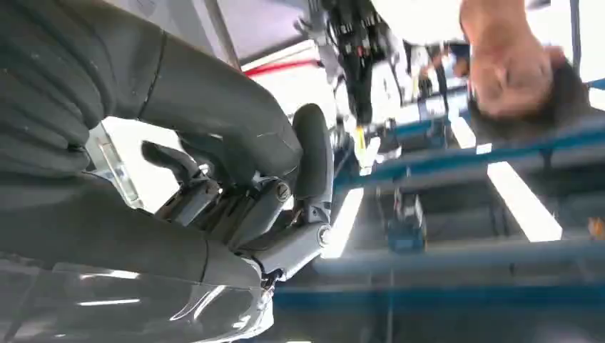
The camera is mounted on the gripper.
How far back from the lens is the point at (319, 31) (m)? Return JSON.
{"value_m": 1.87}
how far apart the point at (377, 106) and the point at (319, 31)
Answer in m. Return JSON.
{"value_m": 0.59}
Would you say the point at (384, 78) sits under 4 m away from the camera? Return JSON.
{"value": true}
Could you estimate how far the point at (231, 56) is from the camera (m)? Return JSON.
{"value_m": 1.91}
